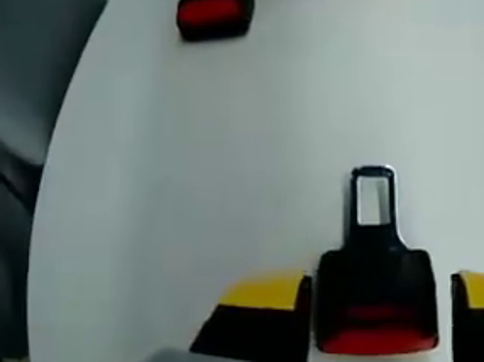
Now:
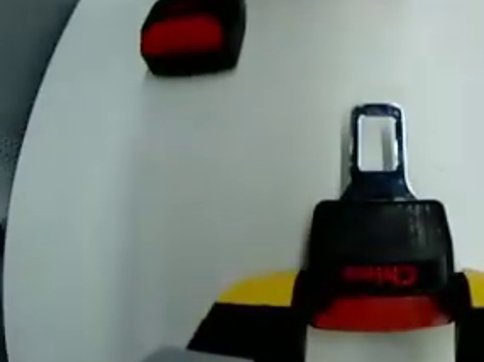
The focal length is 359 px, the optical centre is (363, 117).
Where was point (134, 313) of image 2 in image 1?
[156, 218]
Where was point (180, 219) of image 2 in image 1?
[201, 141]
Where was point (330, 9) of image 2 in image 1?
[319, 0]
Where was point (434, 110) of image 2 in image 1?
[395, 62]
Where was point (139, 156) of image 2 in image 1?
[169, 100]
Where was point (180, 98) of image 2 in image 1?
[203, 59]
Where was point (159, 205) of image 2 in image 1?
[185, 133]
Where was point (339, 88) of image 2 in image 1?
[324, 48]
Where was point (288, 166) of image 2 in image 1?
[286, 100]
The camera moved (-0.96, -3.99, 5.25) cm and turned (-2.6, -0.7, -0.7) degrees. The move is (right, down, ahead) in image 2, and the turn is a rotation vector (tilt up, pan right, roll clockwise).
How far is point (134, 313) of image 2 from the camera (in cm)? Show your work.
Match in image 1: (156, 218)
Lens distortion: too large to triangulate
Depth ≈ 11.4 cm
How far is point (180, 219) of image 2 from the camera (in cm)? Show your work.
Match in image 1: (201, 141)
Lens distortion: too large to triangulate
Depth ≈ 13.6 cm
